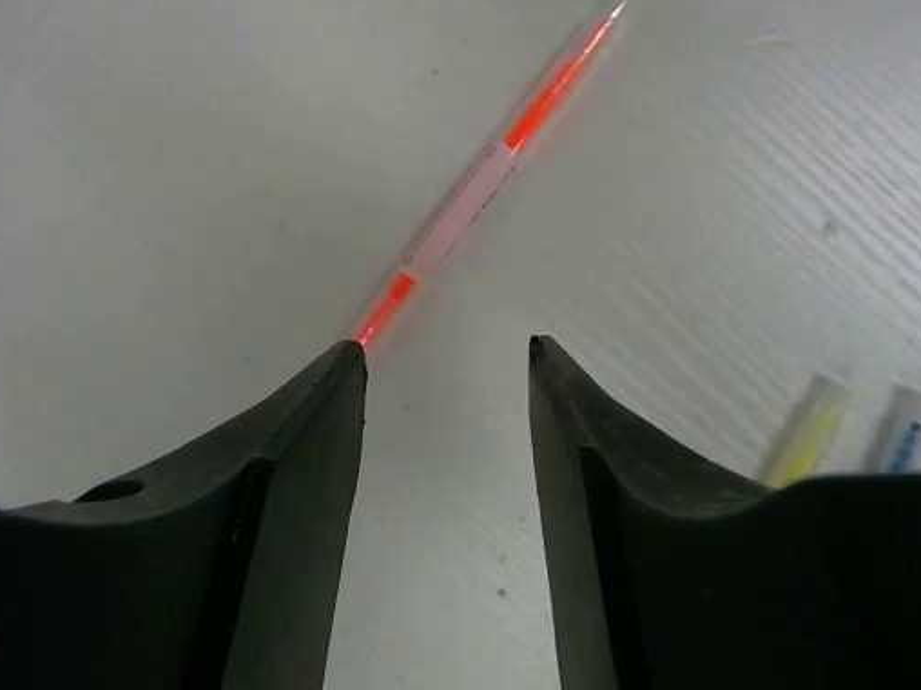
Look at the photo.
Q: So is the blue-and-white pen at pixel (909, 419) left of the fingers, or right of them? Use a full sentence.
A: The blue-and-white pen at pixel (909, 419) lies to the gripper's right.
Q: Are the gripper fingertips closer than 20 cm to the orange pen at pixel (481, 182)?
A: Yes
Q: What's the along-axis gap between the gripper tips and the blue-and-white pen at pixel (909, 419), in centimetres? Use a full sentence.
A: Ignoring sideways offset, the blue-and-white pen at pixel (909, 419) is ahead of the fingertips along the approach axis by 1.1 cm.
